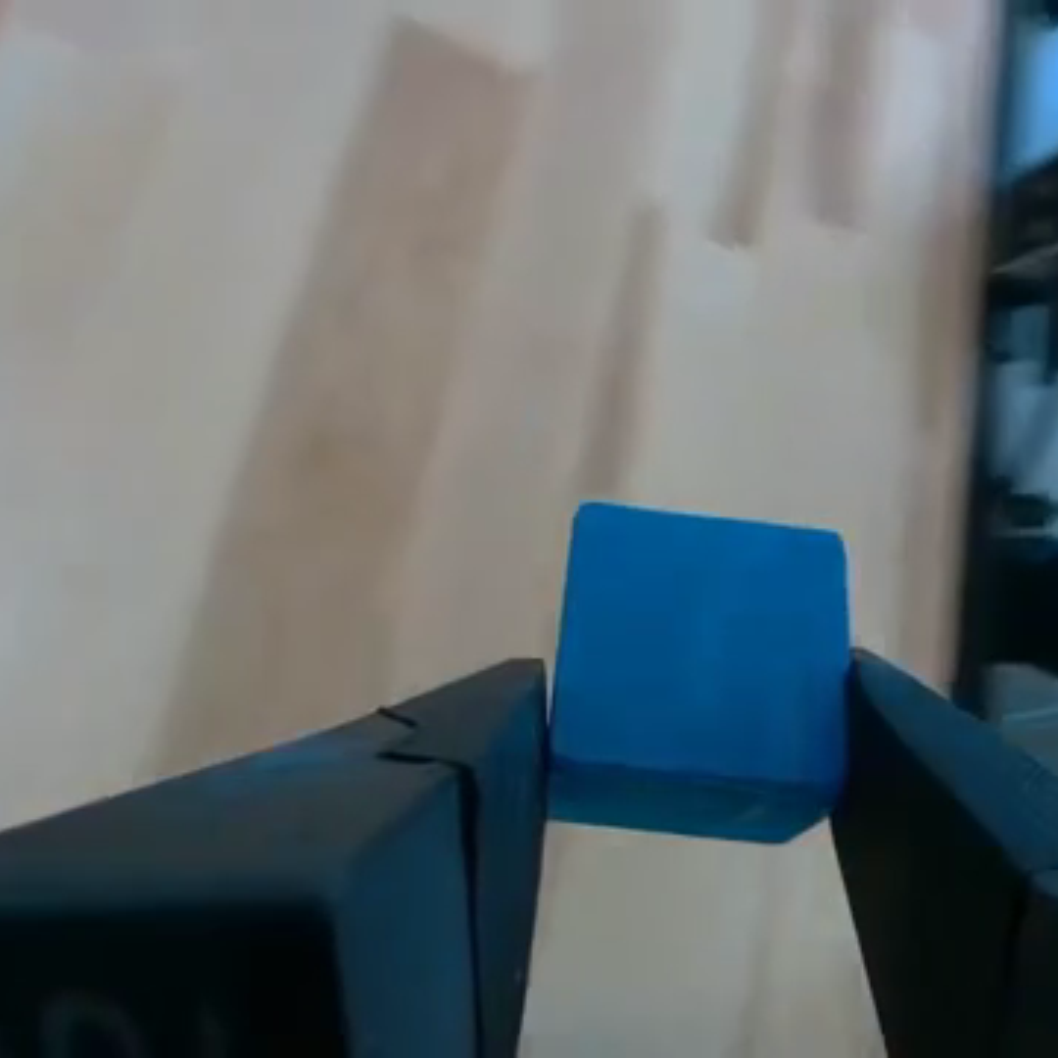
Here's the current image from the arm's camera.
Input: What's the small solid blue block's width?
Output: 0.029 meters
